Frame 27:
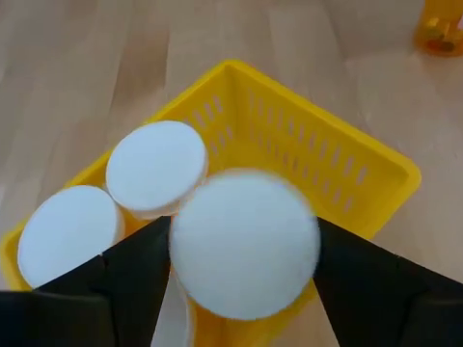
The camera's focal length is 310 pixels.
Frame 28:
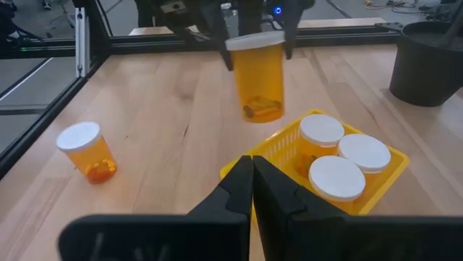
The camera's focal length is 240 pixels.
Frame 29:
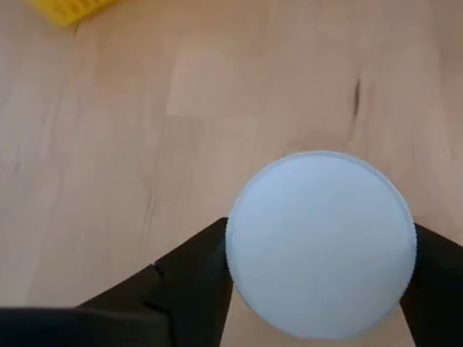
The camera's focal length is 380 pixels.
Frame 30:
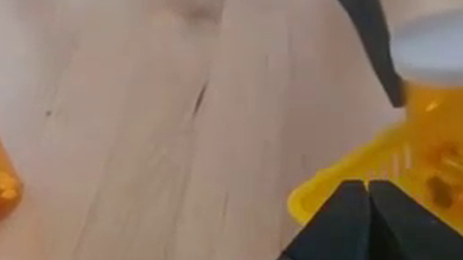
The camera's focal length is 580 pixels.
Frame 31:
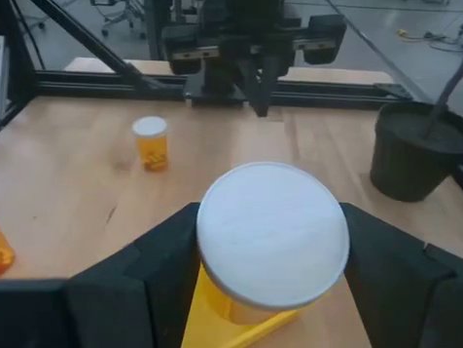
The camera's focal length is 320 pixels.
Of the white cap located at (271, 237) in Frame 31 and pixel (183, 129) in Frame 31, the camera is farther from pixel (183, 129) in Frame 31.
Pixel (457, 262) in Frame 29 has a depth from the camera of 7 centimeters.
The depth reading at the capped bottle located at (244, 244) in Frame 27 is 9 centimeters.
